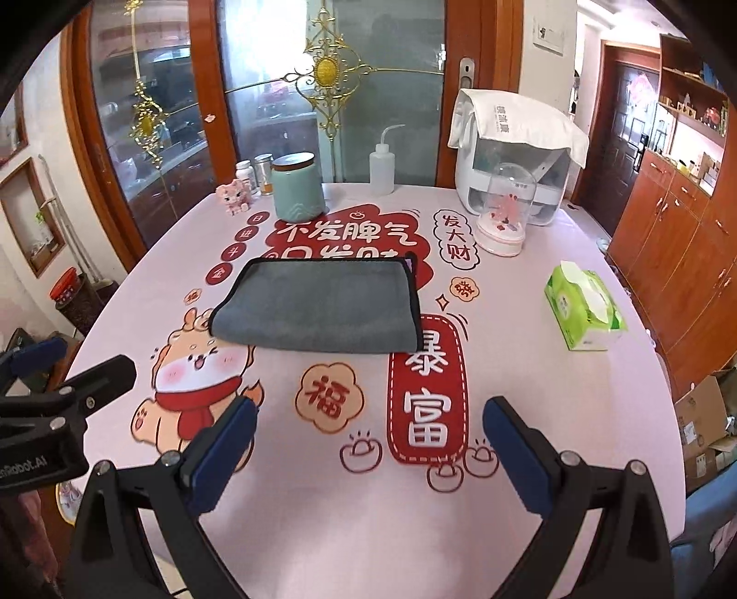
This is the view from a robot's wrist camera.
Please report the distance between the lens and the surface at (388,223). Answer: About 57.2 cm from the camera.
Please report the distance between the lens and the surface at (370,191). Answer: That's 68.4 cm.
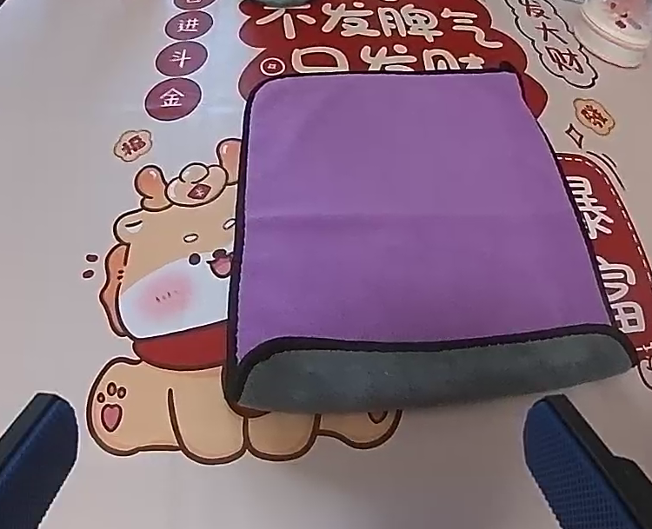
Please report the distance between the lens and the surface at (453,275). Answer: About 39.4 cm from the camera.
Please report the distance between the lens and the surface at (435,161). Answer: That's 45.4 cm.
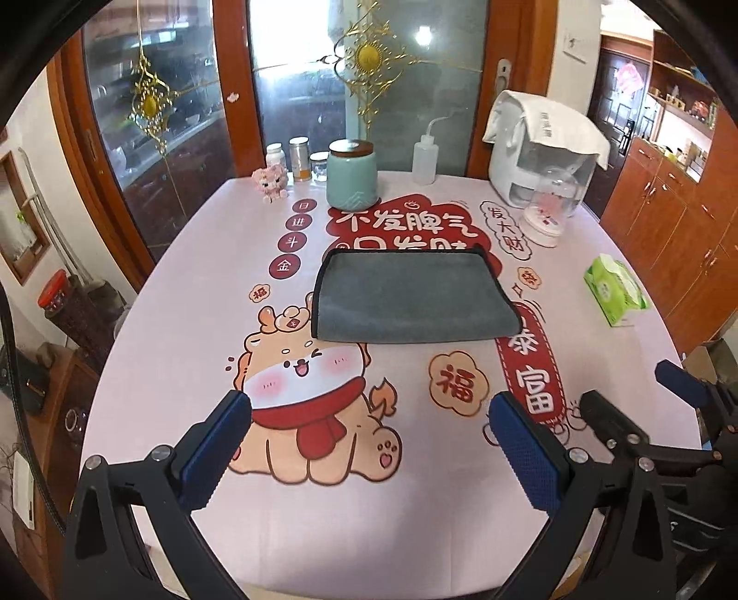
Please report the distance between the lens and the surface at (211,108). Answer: About 134.1 cm from the camera.
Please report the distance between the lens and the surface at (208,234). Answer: That's 54.3 cm.
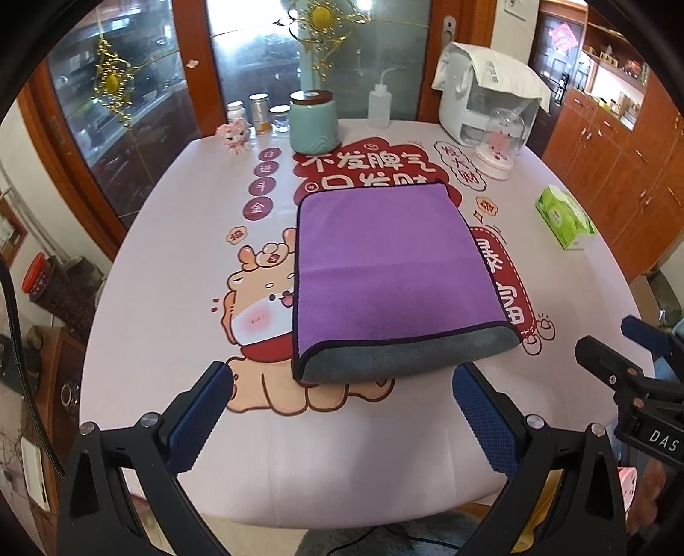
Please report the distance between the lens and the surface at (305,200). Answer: About 43.7 cm from the camera.
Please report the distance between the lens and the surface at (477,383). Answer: That's 8.9 cm.
